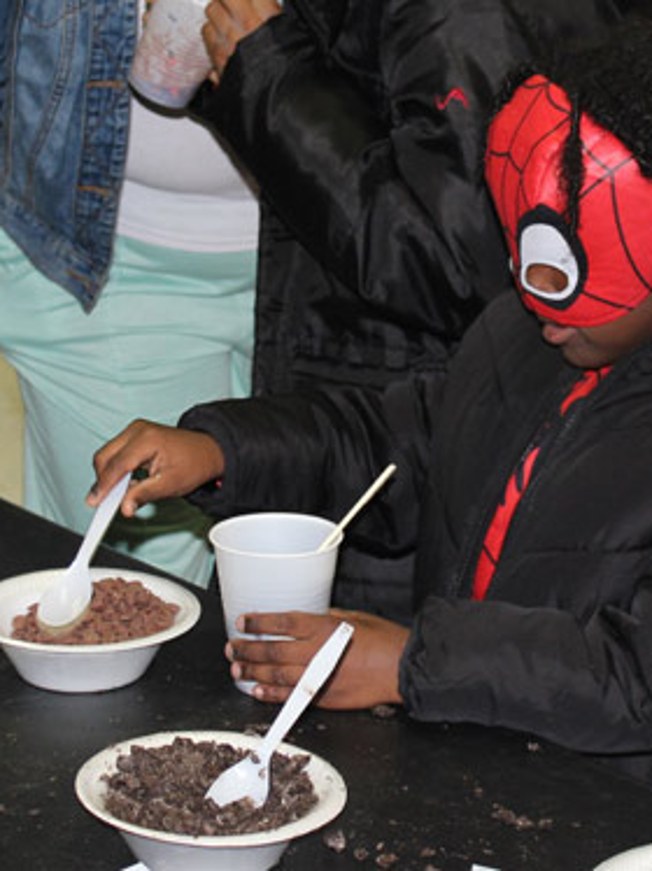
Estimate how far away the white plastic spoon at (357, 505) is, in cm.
137.2
